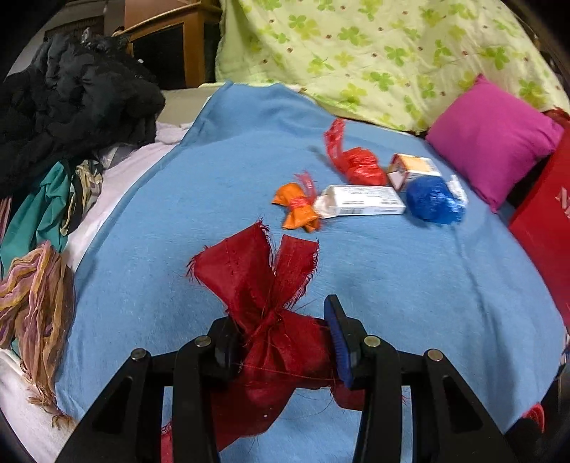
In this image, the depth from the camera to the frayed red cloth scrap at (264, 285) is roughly 10 cm.
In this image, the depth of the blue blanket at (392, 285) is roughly 21 cm.
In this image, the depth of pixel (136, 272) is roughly 20 cm.
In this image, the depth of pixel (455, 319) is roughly 18 cm.
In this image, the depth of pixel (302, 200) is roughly 26 cm.
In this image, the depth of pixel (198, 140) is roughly 42 cm.
